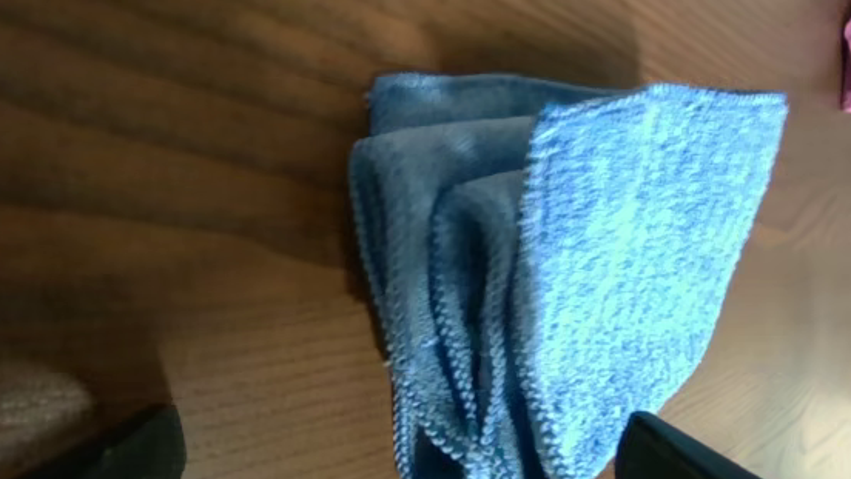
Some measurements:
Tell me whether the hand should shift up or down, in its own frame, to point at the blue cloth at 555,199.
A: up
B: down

A

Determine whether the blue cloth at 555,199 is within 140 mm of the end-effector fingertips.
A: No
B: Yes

B

